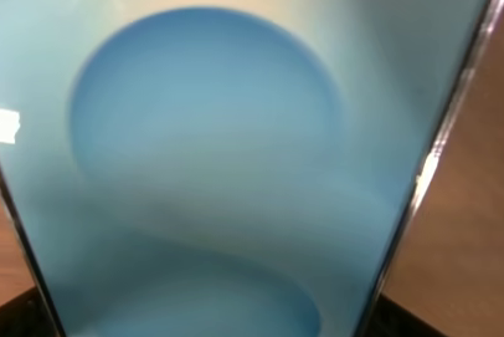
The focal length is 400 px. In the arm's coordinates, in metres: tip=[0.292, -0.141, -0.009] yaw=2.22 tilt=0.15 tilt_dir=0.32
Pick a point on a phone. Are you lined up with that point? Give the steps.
Phone: pixel (207, 87)
Where the gripper would land: (209, 310)
Gap right in the image ≈ 0.000 m
Gap up in the image ≈ 0.056 m
Image right, in the arm's axes = (cos(yaw), sin(yaw)) = (cos(2.22), sin(2.22)) = (-0.605, 0.797)
Image up, in the arm's axes = (-sin(yaw), cos(yaw)) = (-0.797, -0.605)
Move = gap right * image right + gap up * image up = 0.000 * (-0.605, 0.797) + 0.056 * (-0.797, -0.605) = (-0.045, -0.034) m
Target = tip + move = (0.292, -0.141) + (-0.045, -0.034) = (0.247, -0.175) m
Length of the move = sqrt((-0.045)^2 + (-0.034)^2) = 0.056 m
Lined up (within 0.02 m)? 0.056 >= 0.02, so no
